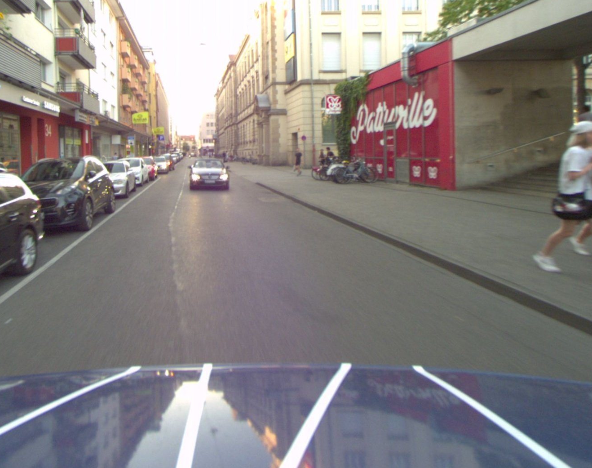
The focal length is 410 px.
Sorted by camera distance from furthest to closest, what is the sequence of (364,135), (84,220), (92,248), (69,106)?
(364,135)
(69,106)
(84,220)
(92,248)

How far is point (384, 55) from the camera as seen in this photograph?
112 feet

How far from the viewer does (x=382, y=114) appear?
1876 cm

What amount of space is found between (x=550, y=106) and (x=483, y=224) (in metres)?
7.95

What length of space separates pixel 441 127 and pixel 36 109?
47.4 feet

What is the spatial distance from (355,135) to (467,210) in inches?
462

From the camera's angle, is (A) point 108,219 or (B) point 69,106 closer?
(A) point 108,219

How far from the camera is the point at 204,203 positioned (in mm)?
13169

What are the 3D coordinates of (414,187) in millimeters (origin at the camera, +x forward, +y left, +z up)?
(17026, -4329, 1873)

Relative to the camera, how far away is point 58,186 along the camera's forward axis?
802 cm

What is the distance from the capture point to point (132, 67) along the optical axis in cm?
4420

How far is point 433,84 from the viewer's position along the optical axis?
15010 millimetres

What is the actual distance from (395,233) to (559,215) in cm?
342

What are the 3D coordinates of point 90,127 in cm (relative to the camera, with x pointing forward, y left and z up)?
(2497, 1402, 699)

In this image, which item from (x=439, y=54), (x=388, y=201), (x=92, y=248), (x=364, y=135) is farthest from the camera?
(x=364, y=135)

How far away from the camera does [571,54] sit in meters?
14.3

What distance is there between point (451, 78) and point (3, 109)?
1567cm

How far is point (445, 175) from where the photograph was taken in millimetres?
14856

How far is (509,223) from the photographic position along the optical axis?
9.51 m

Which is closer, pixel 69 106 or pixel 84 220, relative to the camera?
pixel 84 220

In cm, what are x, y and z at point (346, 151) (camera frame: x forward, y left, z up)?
(2268, -255, 448)

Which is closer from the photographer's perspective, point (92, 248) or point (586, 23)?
point (92, 248)

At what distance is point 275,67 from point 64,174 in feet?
102
